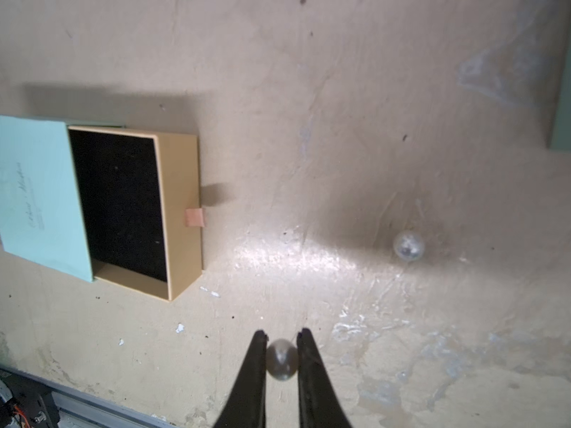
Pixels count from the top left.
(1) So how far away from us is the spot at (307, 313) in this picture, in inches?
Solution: I'd say 6.0 inches.
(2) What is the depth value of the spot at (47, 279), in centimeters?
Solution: Close to 23.4 centimeters.
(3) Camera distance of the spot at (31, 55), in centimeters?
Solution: Its depth is about 16.7 centimeters.
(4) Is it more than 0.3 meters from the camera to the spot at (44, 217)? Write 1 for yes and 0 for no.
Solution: 0
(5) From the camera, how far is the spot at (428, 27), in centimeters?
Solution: About 9.9 centimeters from the camera.
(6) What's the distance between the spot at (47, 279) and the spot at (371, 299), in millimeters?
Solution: Around 302 millimeters, point to point.
